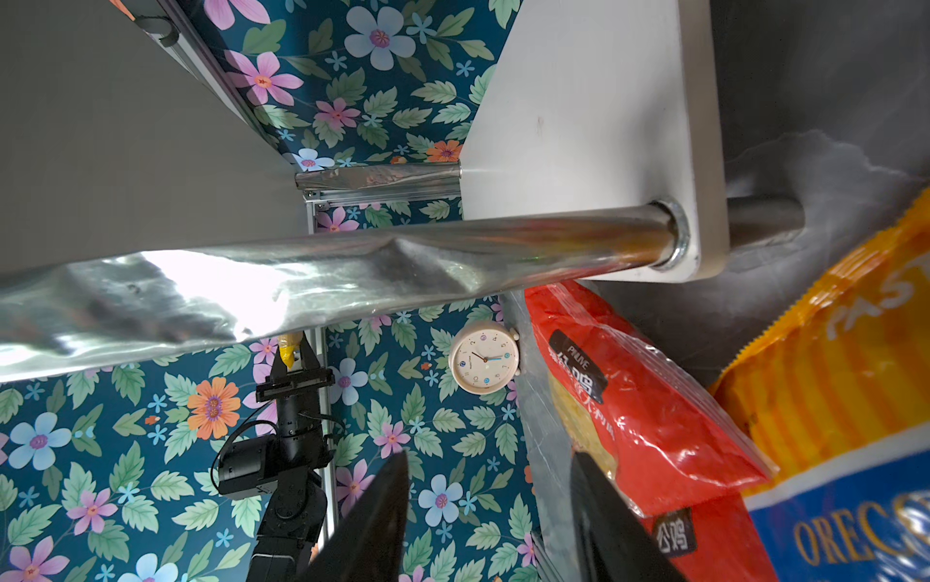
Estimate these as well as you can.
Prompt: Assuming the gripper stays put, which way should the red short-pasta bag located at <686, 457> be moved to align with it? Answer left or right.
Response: left

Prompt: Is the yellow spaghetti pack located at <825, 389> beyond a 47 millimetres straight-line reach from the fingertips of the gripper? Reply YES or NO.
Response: YES

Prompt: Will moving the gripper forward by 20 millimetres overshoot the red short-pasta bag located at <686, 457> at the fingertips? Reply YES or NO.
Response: NO

